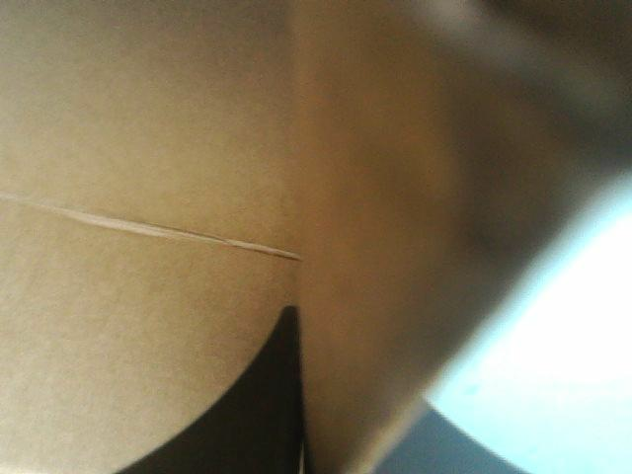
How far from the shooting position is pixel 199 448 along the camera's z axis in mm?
64

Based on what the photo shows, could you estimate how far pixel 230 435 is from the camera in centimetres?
6.8

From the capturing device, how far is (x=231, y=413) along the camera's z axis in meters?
0.075

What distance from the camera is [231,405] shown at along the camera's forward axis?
77 millimetres

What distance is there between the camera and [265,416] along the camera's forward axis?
0.074 metres

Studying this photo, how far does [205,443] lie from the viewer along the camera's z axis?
65 mm

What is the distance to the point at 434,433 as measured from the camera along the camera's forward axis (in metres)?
0.071

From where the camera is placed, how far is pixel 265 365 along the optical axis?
0.294ft

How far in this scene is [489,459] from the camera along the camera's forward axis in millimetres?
63
